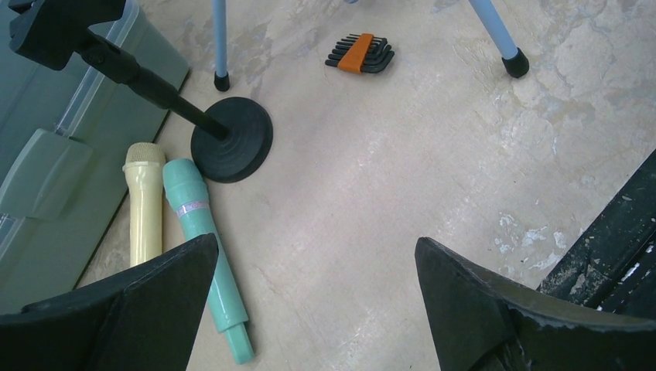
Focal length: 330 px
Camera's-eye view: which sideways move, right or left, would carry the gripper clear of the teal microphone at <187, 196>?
Right.
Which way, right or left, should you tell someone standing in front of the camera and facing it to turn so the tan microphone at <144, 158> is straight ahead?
Right.
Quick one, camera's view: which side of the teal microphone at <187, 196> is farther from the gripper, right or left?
Left.
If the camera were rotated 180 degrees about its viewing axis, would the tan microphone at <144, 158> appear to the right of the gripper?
Yes.
